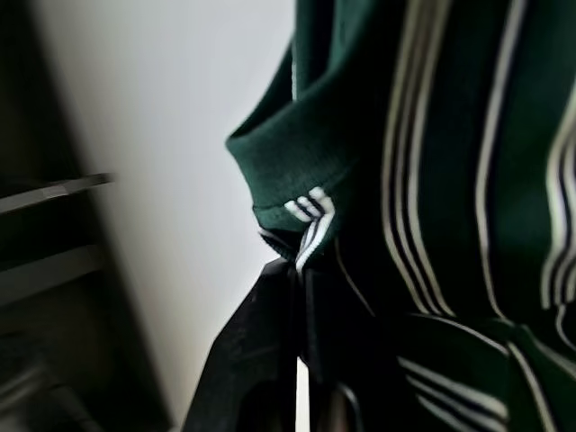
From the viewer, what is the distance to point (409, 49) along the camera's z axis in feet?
0.306

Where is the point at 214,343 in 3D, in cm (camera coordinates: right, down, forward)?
(-1.7, 2.5, 6.1)

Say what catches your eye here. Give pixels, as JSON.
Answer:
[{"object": "hanging T-shirt", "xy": [432, 180]}]

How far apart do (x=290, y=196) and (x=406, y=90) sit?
0.057 metres

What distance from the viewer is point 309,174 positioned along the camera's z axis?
7.8 centimetres

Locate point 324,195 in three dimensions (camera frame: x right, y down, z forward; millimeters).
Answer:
(9, -11, 78)

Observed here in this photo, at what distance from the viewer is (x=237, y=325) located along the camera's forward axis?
6.4cm

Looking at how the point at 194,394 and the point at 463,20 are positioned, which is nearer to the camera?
the point at 194,394

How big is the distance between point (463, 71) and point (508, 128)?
0.025 metres

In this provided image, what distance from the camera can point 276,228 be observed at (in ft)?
0.280

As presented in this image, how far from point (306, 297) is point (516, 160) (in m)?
0.088

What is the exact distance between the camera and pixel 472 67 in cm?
9.4

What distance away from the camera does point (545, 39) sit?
0.281ft

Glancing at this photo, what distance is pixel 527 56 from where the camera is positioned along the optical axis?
8.9 cm

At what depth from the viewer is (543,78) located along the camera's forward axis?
89mm
